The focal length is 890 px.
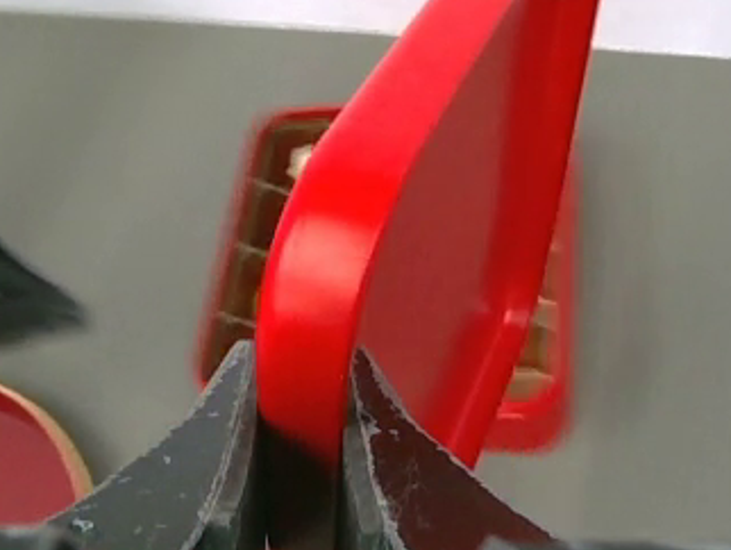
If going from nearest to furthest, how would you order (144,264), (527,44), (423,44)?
1. (423,44)
2. (527,44)
3. (144,264)

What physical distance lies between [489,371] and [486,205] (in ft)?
0.201

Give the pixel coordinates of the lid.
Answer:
[477,126]

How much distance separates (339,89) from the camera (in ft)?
1.997

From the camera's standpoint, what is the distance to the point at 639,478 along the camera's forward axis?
0.427 m

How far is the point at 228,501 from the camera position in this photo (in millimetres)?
84

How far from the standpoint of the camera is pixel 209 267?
1.837ft

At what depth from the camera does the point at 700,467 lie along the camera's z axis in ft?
1.383

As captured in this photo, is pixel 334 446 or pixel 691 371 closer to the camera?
pixel 334 446

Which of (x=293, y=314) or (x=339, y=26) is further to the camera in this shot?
(x=339, y=26)

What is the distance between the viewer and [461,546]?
0.073 meters

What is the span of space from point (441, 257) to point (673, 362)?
277 millimetres

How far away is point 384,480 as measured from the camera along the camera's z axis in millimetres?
91

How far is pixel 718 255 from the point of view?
473 mm

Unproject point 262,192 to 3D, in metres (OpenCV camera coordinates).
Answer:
(-0.060, -0.048, 0.513)

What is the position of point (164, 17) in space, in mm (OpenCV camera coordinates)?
(-161, -206, 696)

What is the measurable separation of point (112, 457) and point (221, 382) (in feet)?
1.358

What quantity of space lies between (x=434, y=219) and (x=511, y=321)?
109mm
